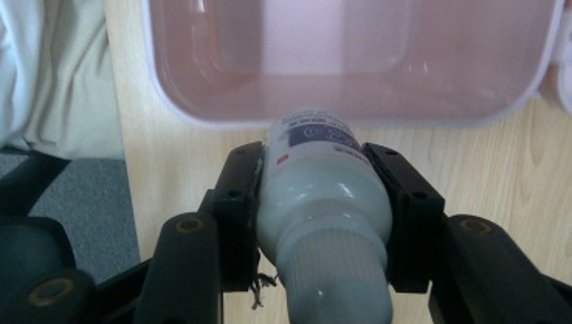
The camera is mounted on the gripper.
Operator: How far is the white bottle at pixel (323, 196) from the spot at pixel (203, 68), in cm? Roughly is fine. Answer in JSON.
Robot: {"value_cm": 19}
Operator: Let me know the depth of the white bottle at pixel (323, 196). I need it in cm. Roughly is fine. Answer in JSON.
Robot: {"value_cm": 7}
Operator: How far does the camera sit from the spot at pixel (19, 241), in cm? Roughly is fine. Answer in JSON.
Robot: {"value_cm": 29}
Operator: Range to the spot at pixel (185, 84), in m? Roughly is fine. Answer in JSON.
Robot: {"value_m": 0.16}
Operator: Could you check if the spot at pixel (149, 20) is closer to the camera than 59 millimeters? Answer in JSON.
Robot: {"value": false}
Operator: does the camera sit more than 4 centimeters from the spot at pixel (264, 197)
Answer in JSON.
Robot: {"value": true}
